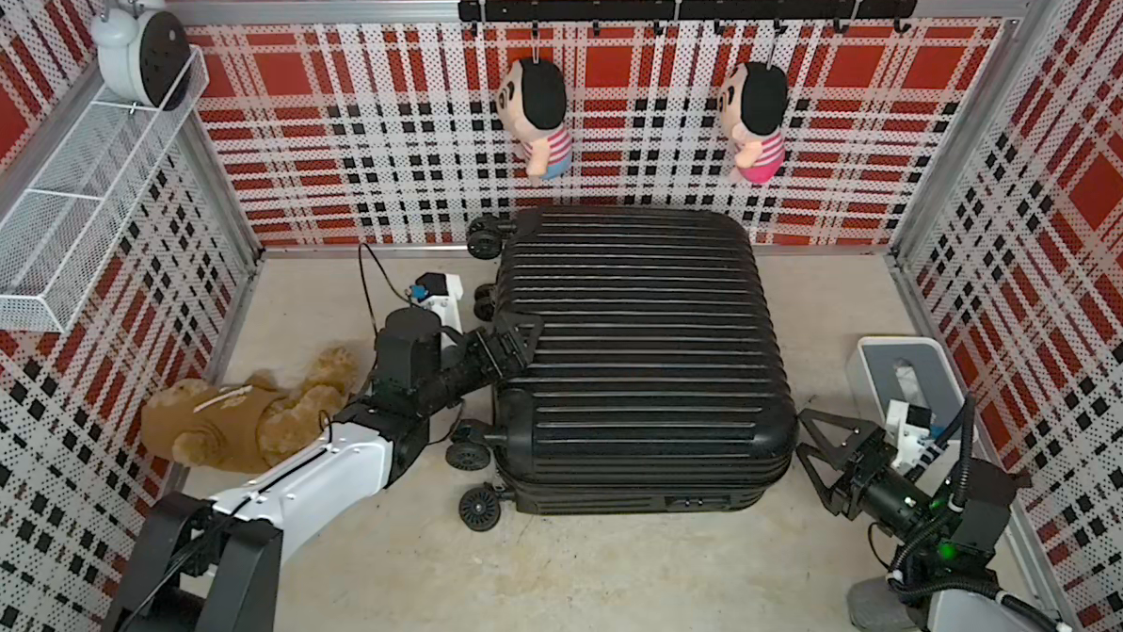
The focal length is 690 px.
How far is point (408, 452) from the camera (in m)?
0.672
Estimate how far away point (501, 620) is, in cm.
84.4
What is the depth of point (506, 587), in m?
0.865
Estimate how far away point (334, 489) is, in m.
0.564
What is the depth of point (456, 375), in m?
0.760
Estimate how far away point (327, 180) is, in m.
1.177
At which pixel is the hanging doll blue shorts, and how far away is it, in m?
(532, 93), 0.938 m
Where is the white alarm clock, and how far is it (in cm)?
(145, 54), 78.9 cm
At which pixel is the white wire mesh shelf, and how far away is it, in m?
(42, 264), 0.704 m
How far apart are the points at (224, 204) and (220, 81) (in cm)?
22.5
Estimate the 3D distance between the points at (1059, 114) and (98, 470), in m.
1.318
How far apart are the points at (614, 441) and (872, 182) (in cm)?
74.0
